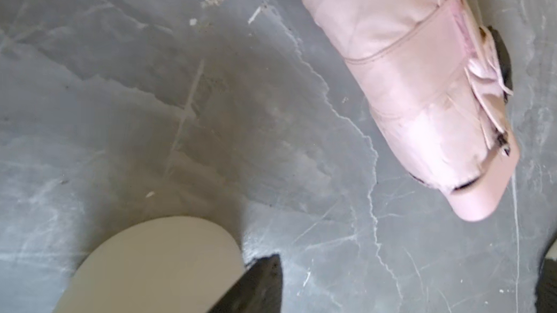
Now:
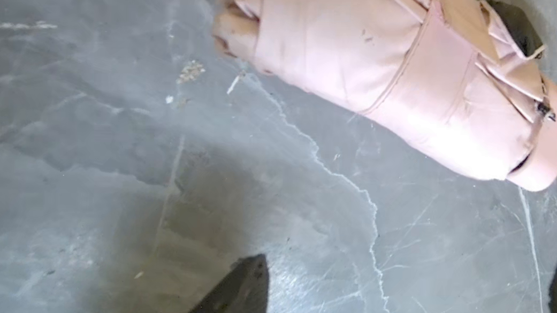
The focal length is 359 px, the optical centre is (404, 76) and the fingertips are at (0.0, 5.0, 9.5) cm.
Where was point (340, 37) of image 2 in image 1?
out of view
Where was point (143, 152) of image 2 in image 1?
[163, 71]
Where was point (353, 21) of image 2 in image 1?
out of view
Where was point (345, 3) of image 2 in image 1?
out of view
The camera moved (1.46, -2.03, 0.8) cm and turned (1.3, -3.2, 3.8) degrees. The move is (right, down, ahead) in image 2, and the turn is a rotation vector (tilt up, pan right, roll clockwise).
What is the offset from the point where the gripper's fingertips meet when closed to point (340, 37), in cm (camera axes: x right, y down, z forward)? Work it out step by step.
Match in image 1: out of view, so can't triangulate
Depth: about 11.5 cm
Right of the camera = (x - centre x) * depth / focal length = (340 - 404) * 11.5 / 359 = -2.1 cm
Down from the camera = (y - centre y) * depth / focal length = (37 - 76) * 11.5 / 359 = -1.2 cm
From the fingertips = (right, down, depth) - fingertips = (-2.1, -1.2, 11.5) - (0.0, 5.0, 9.5) = (-2.1, -6.2, 2.0) cm
Between the fingers? no
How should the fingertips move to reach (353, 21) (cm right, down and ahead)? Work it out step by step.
Match in image 1: out of view, so can't triangulate
Depth: about 11.5 cm
Right of the camera = (x - centre x) * depth / focal length = (353 - 404) * 11.5 / 359 = -1.6 cm
Down from the camera = (y - centre y) * depth / focal length = (21 - 76) * 11.5 / 359 = -1.8 cm
From the fingertips = (right, down, depth) - fingertips = (-1.6, -1.8, 11.5) - (0.0, 5.0, 9.5) = (-1.6, -6.8, 2.0) cm
Between the fingers? no
